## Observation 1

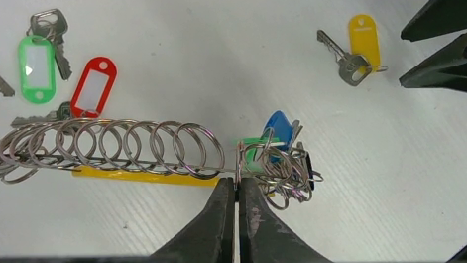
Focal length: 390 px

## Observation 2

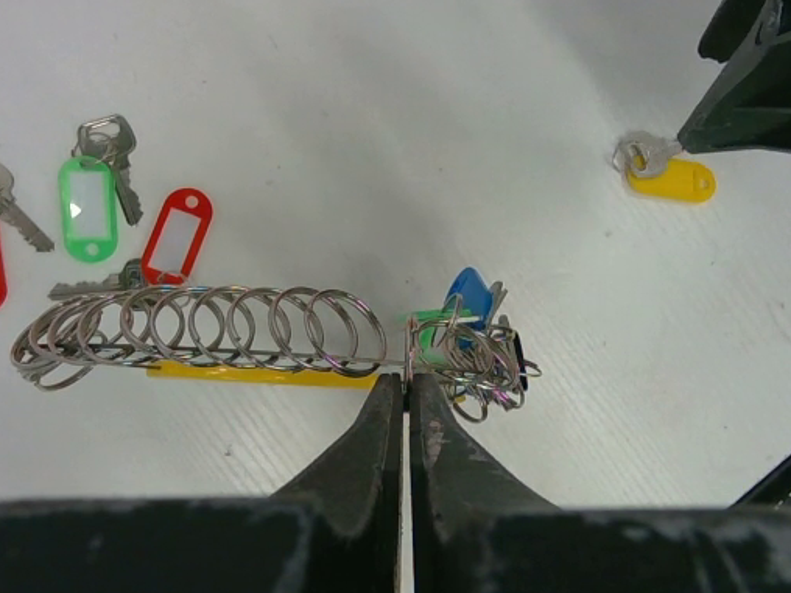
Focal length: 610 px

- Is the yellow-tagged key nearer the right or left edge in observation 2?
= right
